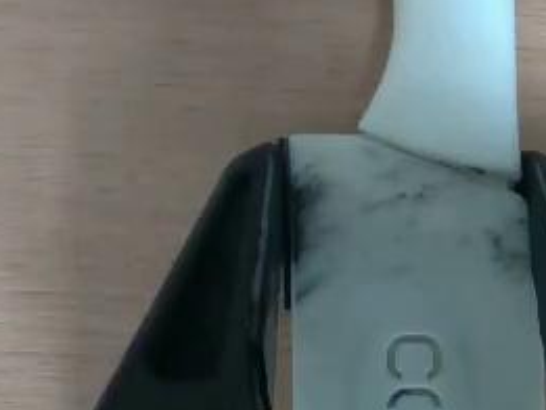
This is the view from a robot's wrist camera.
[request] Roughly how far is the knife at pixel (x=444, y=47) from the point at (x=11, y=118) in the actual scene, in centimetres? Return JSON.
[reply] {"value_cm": 8.9}
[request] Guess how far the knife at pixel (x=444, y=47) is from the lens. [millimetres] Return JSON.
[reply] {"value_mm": 127}
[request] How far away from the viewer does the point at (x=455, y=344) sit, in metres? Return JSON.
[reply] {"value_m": 0.118}
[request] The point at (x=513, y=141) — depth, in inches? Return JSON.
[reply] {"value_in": 5.0}
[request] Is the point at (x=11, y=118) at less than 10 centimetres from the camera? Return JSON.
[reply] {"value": false}
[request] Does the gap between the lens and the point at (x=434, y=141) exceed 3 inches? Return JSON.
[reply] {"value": true}
